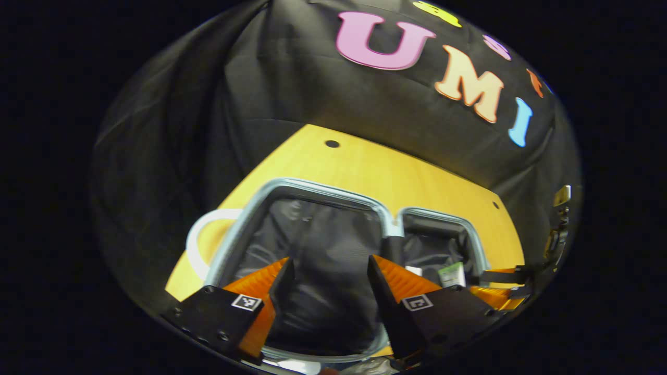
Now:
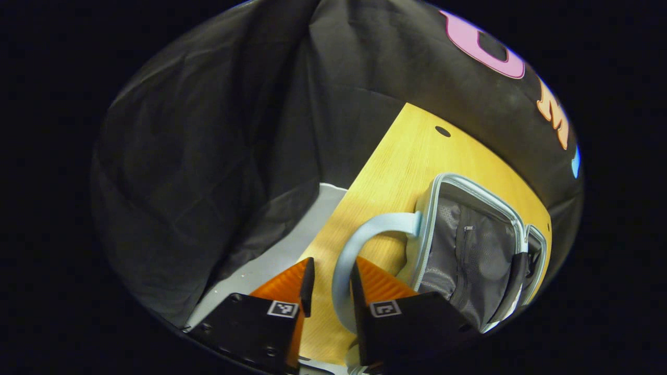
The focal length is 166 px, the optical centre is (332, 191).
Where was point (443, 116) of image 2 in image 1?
[341, 130]
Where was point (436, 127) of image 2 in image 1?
[327, 141]
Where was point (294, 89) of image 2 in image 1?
[214, 127]
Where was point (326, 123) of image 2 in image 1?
[244, 153]
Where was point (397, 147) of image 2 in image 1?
[275, 165]
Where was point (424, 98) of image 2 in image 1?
[321, 116]
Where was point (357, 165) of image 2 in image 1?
hidden
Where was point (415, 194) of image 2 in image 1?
hidden
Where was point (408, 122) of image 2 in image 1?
[298, 142]
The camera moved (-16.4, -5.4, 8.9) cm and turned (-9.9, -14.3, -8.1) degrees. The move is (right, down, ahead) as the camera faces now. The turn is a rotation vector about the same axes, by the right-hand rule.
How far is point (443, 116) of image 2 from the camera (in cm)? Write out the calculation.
In image 1: (341, 130)
Lens distortion: too large to triangulate
Depth: about 42.5 cm
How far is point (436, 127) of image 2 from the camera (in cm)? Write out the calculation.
In image 1: (327, 141)
Lens distortion: too large to triangulate
Depth: about 40.7 cm
